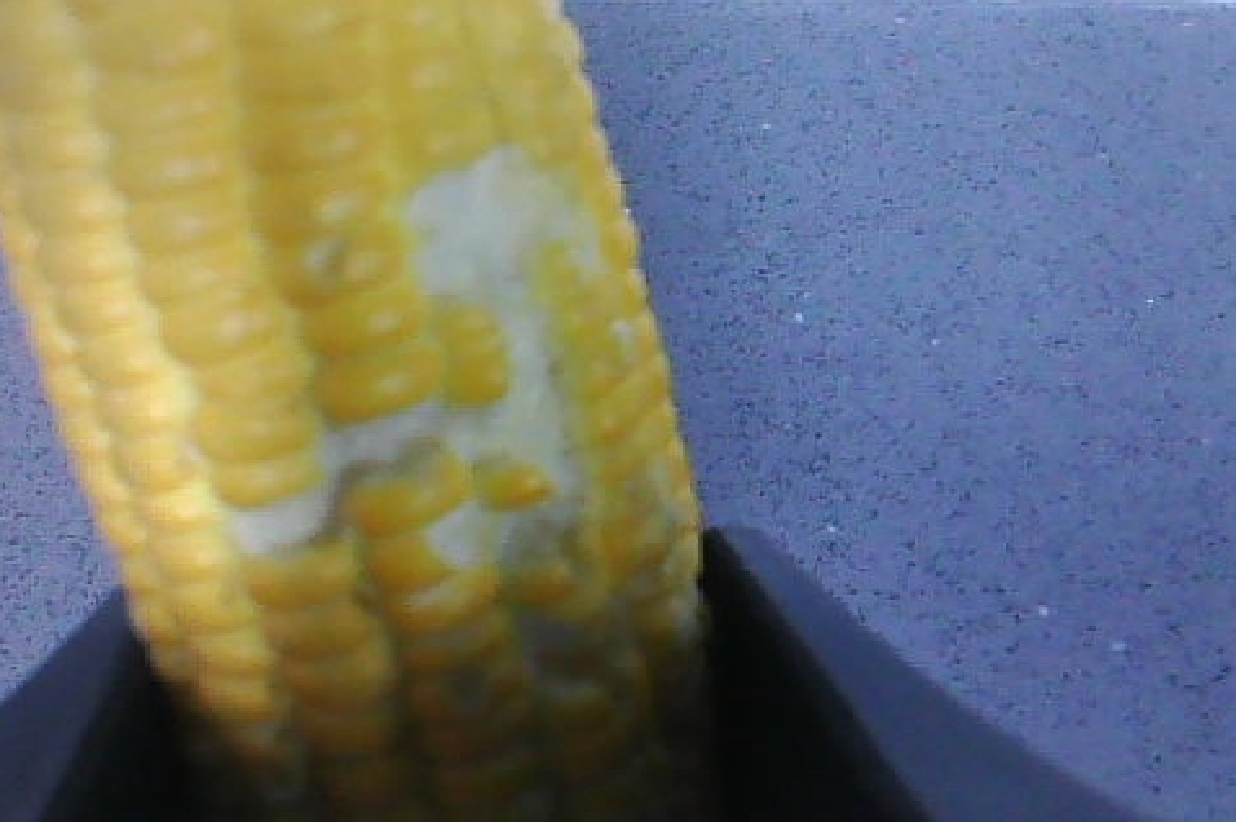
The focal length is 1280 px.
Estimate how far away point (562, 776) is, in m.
0.100
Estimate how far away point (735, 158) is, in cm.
51.7
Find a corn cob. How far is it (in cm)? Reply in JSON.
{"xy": [316, 239], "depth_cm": 8.4}
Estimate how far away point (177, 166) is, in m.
0.083
